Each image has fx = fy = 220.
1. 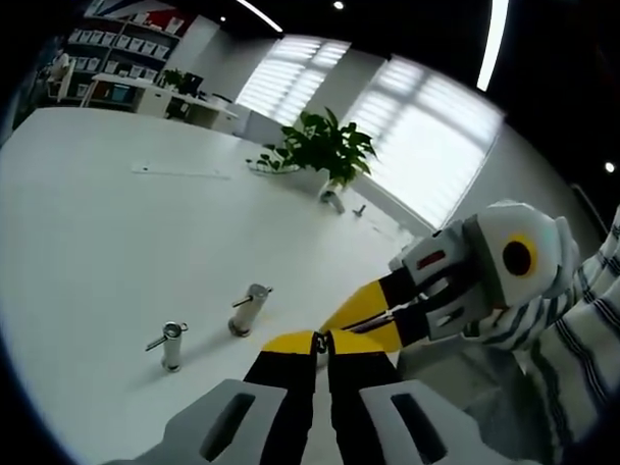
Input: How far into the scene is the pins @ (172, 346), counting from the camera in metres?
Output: Along the camera's viewing axis, the pins @ (172, 346) is 0.11 meters out.
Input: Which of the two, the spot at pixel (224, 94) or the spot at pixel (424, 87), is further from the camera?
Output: From the camera's viewpoint, the farther of the spot at pixel (224, 94) and the spot at pixel (424, 87) is the spot at pixel (224, 94).
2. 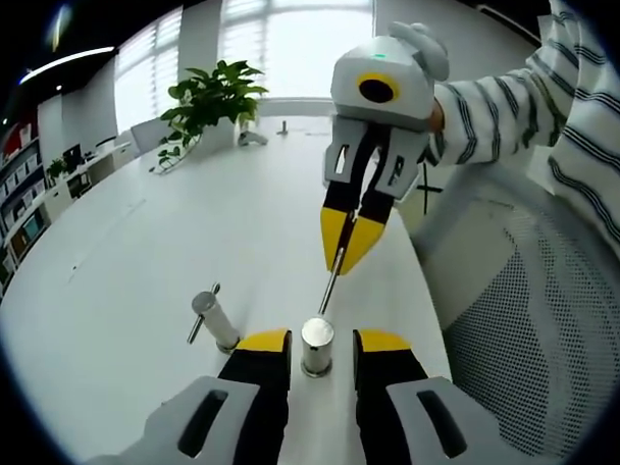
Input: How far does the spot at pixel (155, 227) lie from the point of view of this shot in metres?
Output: Seen from the camera, the spot at pixel (155, 227) lies at a depth of 0.32 meters.
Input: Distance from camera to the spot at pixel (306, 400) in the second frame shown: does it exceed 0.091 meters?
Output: Yes.
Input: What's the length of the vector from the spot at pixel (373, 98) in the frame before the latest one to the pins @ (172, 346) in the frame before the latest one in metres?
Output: The distance of the spot at pixel (373, 98) in the frame before the latest one from the pins @ (172, 346) in the frame before the latest one is about 3.00 meters.
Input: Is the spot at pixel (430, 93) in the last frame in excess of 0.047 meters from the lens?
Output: Yes.
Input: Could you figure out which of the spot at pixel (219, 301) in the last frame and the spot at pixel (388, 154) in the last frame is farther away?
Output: Of the spot at pixel (219, 301) in the last frame and the spot at pixel (388, 154) in the last frame, the camera is farther from the spot at pixel (219, 301) in the last frame.
